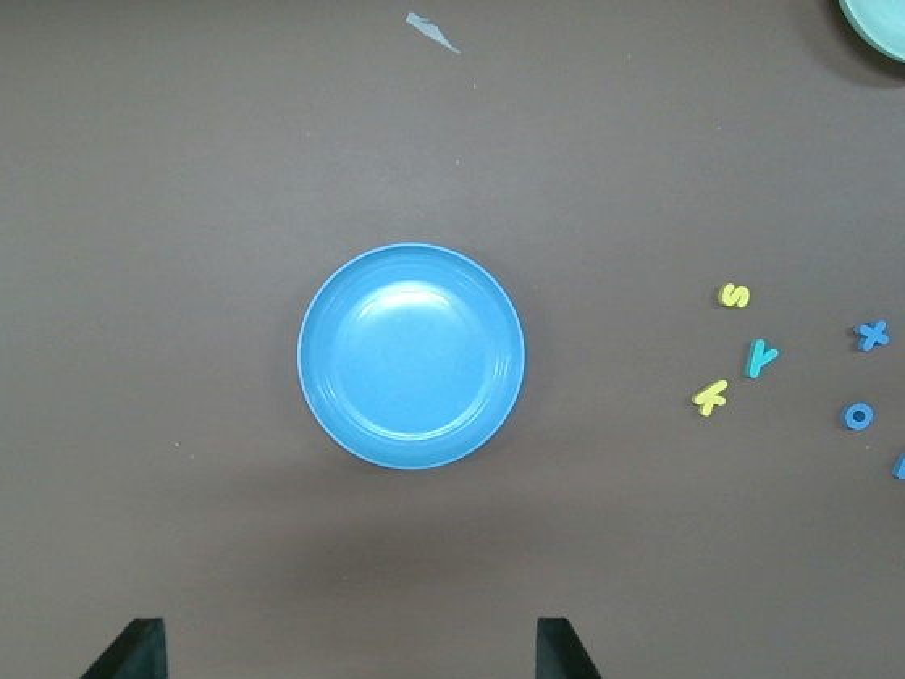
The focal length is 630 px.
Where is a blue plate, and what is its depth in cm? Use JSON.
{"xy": [411, 340], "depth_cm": 56.3}
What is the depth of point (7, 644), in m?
0.602
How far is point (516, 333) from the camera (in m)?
0.545
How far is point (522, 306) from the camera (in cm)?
56.5
